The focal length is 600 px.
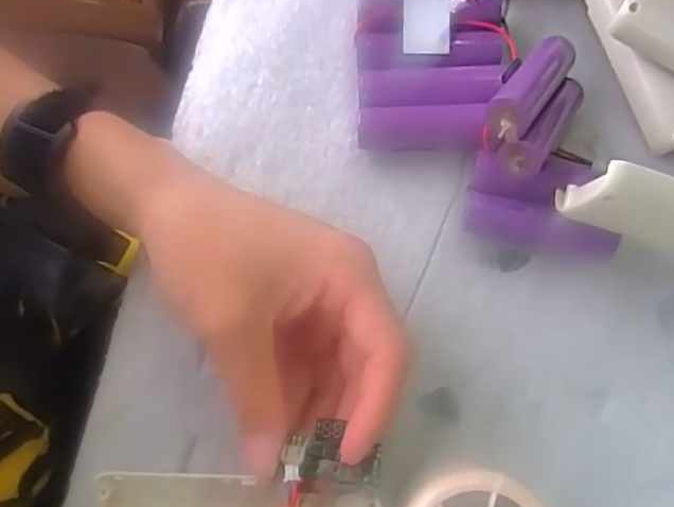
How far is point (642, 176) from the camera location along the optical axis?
20.8 cm

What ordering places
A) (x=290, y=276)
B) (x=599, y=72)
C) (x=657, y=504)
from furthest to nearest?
1. (x=599, y=72)
2. (x=657, y=504)
3. (x=290, y=276)

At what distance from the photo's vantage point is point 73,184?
0.834 ft

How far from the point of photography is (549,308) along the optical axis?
0.261 metres

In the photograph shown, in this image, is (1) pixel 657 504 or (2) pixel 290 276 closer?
(2) pixel 290 276

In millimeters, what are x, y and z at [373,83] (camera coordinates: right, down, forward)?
(17, -76, 272)

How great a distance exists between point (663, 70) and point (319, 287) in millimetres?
183

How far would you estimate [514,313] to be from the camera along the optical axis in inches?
10.34

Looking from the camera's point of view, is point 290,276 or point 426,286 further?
point 426,286

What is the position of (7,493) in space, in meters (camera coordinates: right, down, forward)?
(-0.161, 0.118, 0.293)

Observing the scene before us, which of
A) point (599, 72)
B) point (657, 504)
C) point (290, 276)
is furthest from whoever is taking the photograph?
point (599, 72)

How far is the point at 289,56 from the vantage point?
0.294m

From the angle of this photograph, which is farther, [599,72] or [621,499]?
[599,72]

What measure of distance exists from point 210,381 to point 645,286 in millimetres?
196

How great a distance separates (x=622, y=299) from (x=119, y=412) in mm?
224

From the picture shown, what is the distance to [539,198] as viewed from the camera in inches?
9.97

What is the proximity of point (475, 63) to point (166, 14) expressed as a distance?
63.0 centimetres

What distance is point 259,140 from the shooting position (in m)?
0.284

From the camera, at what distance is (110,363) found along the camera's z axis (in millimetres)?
258

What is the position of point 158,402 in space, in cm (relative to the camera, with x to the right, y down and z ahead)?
(-7.6, 6.4, 25.4)

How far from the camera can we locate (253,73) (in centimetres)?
29.3

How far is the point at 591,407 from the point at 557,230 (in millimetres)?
78
